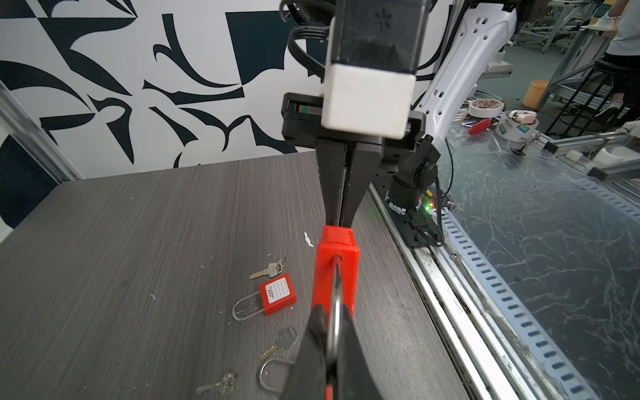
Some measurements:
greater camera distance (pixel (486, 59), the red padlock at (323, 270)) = pixel (486, 59)
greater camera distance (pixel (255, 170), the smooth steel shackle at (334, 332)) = pixel (255, 170)
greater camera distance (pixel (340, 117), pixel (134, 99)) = pixel (134, 99)
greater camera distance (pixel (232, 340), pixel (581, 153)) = pixel (581, 153)
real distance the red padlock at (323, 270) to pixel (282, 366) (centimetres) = 24.6
